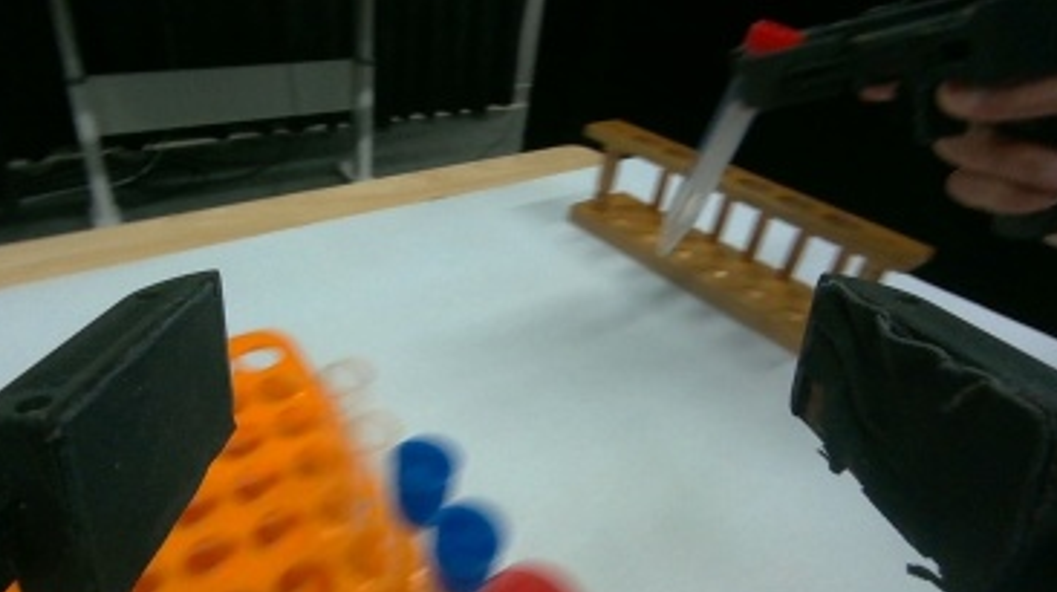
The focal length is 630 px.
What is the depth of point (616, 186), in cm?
61.4
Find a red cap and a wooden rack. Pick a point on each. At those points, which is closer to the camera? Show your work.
Red cap: at (769, 38), depth ~ 26.8 cm
Wooden rack: at (752, 287), depth ~ 44.3 cm
Depths: 26.8 < 44.3
Closer to the camera: red cap
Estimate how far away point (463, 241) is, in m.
0.492
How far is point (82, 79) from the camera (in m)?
1.467
